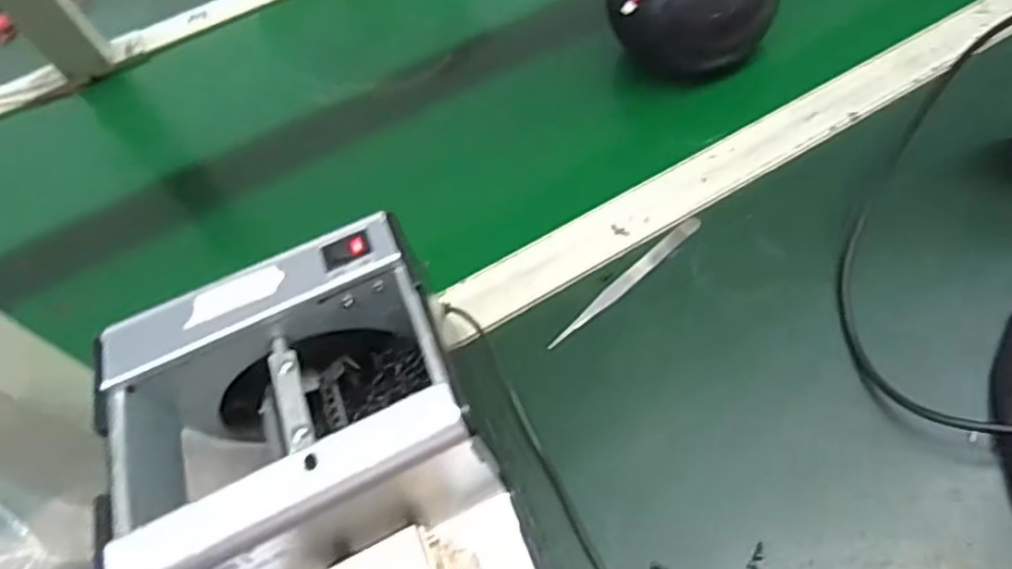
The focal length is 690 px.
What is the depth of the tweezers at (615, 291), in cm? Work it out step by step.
Opposite edges: (548, 350), (698, 218)
Physical size across the view ≈ 12.8 cm
Apparent size = √((698 − 548)² + (350 − 218)²) = 200 px
Depth = focal length × physical size / apparent size = 690 × 12.8 / 200 = 44.2 cm
